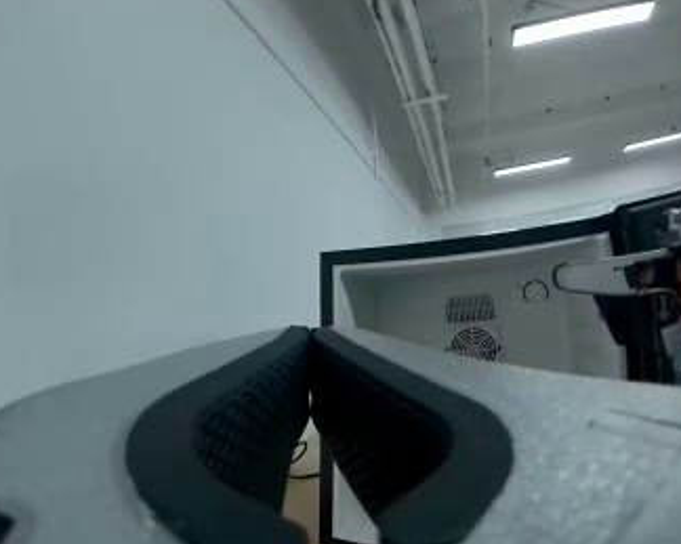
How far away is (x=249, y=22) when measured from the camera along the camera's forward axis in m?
0.89

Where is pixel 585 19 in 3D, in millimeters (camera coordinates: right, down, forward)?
(1888, -1661, 1541)

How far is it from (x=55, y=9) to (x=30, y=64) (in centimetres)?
13.7

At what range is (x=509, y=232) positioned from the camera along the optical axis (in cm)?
39.6

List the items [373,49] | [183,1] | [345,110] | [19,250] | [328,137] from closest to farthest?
[19,250]
[183,1]
[328,137]
[345,110]
[373,49]

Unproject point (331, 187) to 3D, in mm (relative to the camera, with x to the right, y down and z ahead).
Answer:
(-45, -426, 1584)

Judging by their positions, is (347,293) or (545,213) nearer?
(347,293)

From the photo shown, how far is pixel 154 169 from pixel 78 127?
0.20 metres

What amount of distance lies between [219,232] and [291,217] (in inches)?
15.93

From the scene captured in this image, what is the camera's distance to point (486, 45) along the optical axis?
80.01 inches

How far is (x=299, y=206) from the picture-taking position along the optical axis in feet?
4.15

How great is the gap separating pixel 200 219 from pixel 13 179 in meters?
0.45

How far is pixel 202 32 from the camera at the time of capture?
0.70 metres

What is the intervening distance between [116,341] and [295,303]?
2.314 feet

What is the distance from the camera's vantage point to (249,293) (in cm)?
94.1

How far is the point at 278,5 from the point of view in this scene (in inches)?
45.09

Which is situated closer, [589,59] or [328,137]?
[328,137]

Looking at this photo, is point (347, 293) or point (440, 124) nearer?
point (347, 293)

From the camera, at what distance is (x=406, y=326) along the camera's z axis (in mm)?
650

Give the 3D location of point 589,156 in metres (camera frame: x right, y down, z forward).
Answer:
(4.335, -1.677, 4.522)

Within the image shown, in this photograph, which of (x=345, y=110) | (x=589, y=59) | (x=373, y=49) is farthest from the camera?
(x=589, y=59)

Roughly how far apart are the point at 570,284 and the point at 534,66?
434.5 cm

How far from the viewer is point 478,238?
1.357ft
